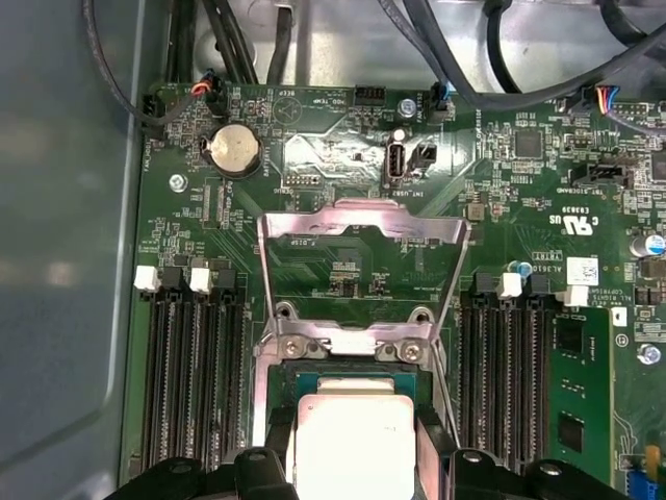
[INFO] range to the cpu at pixel (353, 438): 0.144 m
[INFO] the surface at (118, 177) vs the surface at (263, 69) closest: The surface at (118, 177)
[INFO] the surface at (583, 191) rearward offset from the surface at (94, 188): 0.028 m
[INFO] Distance (the surface at (104, 70), the cpu at pixel (353, 438)): 0.153 m
[INFO] camera depth of the surface at (518, 332): 0.161 m
[INFO] the surface at (104, 70) observed depth: 0.140 m
